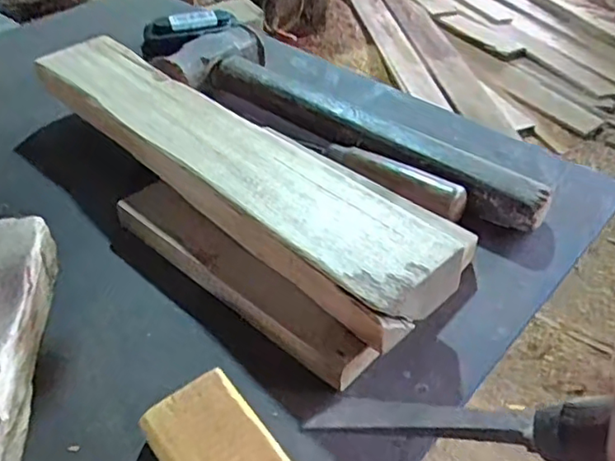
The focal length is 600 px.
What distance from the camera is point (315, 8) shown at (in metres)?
2.246

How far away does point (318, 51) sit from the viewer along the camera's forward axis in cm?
224.5

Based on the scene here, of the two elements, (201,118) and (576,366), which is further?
(576,366)

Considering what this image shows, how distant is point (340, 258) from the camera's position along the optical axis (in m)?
0.335

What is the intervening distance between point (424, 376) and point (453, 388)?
1.8 centimetres

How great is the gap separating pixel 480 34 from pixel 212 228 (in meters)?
2.190

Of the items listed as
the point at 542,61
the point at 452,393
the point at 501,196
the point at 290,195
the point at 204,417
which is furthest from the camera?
the point at 542,61

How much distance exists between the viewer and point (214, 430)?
0.298m

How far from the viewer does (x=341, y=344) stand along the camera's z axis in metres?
0.338

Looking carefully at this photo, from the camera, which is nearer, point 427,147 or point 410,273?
point 410,273

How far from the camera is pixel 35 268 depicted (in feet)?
1.151

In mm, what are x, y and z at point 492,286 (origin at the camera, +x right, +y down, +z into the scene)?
(124, 37, 402)

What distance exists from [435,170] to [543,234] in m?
0.089

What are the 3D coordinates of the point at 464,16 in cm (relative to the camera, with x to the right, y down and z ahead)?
(61.1, -83.2, 233.5)

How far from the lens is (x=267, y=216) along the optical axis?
0.362 metres

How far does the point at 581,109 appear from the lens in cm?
198.7

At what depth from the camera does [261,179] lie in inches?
15.27

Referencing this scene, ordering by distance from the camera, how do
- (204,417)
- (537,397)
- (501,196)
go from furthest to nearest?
(537,397) > (501,196) > (204,417)

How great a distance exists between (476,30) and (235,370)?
2260 mm

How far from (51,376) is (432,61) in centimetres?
202.3

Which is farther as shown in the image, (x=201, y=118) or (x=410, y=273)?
(x=201, y=118)

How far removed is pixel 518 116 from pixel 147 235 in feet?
5.786

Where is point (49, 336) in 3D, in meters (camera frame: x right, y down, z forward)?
(-0.158, 0.065, 0.366)
